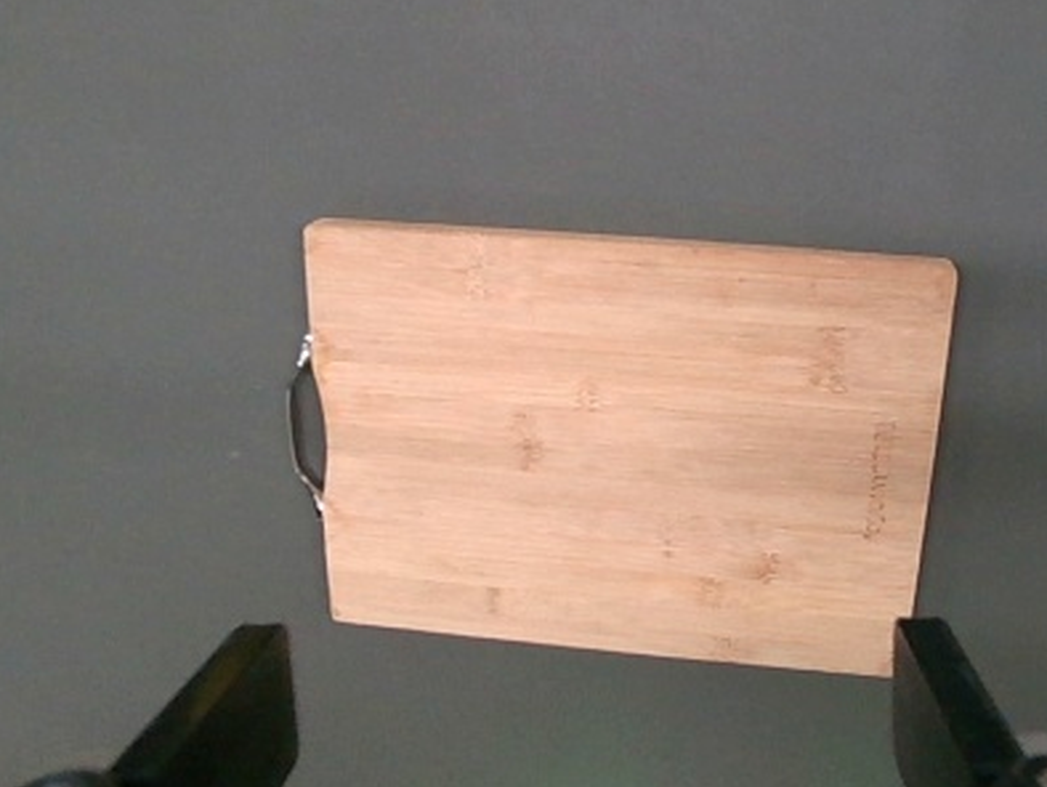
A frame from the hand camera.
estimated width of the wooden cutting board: 32 centimetres
